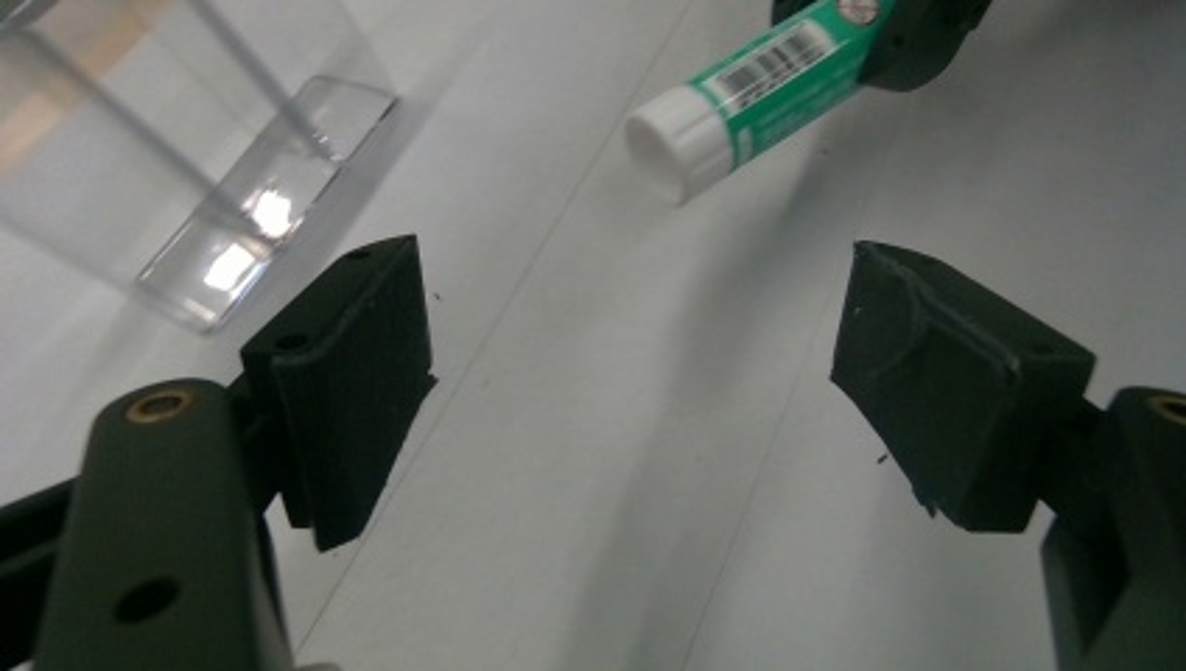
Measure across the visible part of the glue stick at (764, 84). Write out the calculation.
Actual span ≈ 2.2 cm
Edge pixels: (743, 48), (792, 130)
Span in pixels = √((792 - 743)² + (130 - 48)²) = 96 px
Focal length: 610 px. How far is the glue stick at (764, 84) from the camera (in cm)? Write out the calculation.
Distance = focal length · actual span / span in pixels = 610 · 2.2 / 96 = 14.0 cm
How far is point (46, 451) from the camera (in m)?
0.217
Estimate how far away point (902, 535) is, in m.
0.142
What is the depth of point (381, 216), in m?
0.231
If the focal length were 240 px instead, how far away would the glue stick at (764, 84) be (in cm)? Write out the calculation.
Distance = focal length · actual span / span in pixels = 240 · 2.2 / 96 = 5.5 cm
